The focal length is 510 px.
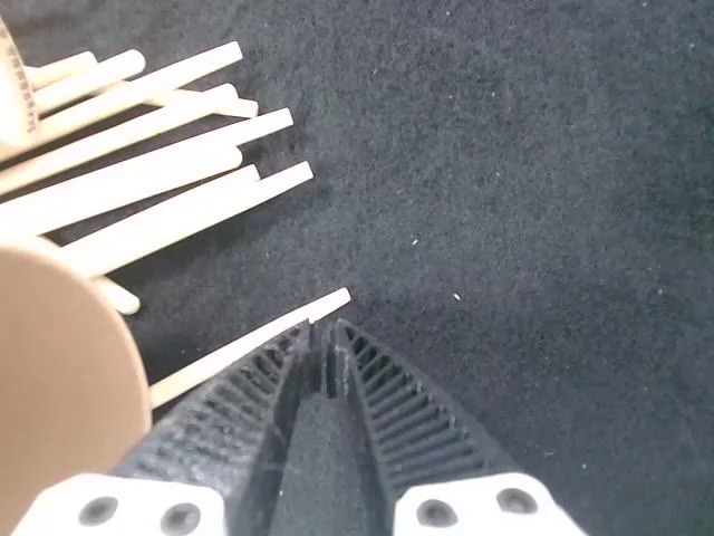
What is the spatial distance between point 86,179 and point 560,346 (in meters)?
0.142

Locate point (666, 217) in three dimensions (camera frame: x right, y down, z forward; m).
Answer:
(0.087, -0.012, 0.140)

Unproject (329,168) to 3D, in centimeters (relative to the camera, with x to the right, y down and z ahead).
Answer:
(-0.6, -2.7, 14.6)

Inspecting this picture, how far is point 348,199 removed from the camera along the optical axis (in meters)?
0.145

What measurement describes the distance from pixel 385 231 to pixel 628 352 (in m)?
0.074

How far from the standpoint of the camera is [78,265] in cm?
14.5

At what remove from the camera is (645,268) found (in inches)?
5.50

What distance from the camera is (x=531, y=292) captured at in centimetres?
14.1

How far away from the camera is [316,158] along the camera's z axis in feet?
0.480

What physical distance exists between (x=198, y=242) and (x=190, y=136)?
0.031m

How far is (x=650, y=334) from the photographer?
0.139 meters

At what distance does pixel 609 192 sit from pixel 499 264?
0.119 ft

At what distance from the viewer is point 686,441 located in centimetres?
13.6

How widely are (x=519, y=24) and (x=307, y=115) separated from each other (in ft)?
0.216

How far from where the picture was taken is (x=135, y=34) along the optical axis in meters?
0.152

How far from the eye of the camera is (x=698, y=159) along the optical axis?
14.0 centimetres

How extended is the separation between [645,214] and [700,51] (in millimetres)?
49

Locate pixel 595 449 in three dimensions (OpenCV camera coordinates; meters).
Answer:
(0.066, 0.051, 0.138)
